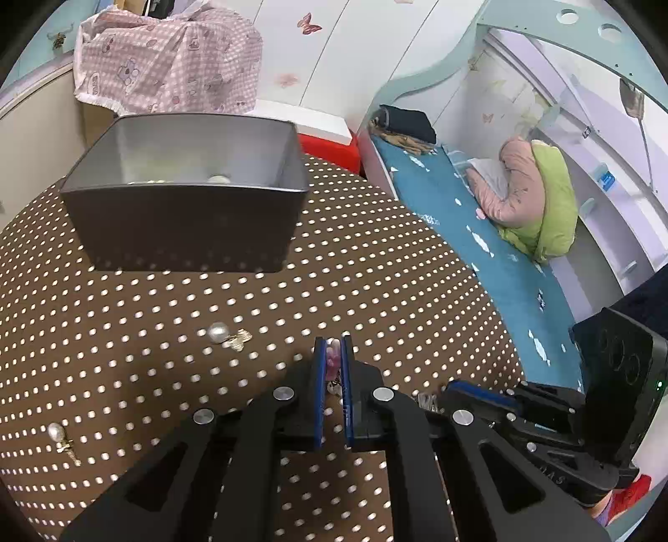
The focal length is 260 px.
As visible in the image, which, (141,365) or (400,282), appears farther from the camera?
(400,282)

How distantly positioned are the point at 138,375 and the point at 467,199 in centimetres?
138.4

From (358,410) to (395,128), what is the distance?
1341mm

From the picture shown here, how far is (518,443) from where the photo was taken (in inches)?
3.77

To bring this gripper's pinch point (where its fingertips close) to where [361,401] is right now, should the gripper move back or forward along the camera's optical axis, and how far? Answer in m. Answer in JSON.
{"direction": "back", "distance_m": 0.053}

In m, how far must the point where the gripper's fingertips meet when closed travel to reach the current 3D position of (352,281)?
0.071

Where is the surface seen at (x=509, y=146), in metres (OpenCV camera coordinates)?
(0.969, -0.745, 1.055)

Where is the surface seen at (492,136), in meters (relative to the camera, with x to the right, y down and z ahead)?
(1.087, -0.997, 1.343)

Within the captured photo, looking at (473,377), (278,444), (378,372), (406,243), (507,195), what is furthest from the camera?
(507,195)

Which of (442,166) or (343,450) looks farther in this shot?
(442,166)

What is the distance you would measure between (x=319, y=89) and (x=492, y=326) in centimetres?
145.0

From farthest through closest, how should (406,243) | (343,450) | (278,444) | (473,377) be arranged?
(406,243)
(473,377)
(343,450)
(278,444)

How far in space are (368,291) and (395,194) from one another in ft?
2.752

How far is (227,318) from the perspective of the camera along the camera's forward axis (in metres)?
0.142

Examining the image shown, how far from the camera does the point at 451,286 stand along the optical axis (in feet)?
0.766

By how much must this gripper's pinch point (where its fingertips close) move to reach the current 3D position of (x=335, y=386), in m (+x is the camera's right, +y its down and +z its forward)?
(0.000, 0.028, 0.012)

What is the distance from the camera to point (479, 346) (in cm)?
20.2

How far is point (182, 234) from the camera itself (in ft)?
0.396

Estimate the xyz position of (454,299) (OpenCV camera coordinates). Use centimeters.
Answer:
(11.2, 1.9, 22.4)

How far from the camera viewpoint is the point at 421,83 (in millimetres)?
1081

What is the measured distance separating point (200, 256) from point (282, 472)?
0.428 ft

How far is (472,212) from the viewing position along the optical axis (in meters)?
1.088

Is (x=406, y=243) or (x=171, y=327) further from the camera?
(x=406, y=243)

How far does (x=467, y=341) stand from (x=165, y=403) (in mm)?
227

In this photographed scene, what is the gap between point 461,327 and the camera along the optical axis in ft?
0.682

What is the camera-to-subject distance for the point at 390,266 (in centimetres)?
21.6

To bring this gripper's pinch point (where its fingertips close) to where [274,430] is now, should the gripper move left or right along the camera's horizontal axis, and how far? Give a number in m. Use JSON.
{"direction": "left", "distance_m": 0.017}
